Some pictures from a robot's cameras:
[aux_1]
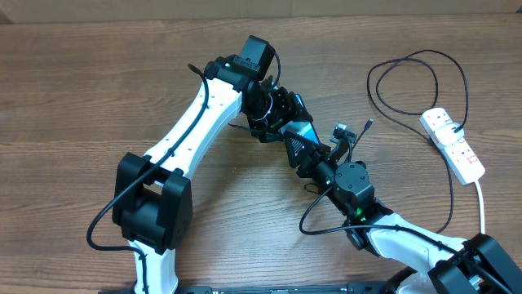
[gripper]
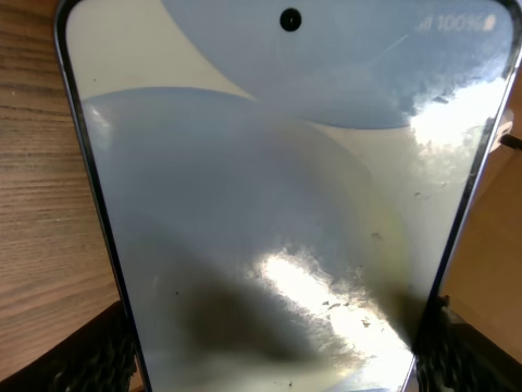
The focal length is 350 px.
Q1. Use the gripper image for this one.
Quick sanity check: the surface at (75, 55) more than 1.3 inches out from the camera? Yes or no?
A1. Yes

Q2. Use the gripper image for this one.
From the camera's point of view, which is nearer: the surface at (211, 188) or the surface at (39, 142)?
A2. surface at (211, 188)

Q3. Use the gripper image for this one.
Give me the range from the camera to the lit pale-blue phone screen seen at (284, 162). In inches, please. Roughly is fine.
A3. 3

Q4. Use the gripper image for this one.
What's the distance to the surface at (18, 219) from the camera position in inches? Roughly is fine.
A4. 7

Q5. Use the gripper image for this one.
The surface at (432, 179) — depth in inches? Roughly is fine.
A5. 3

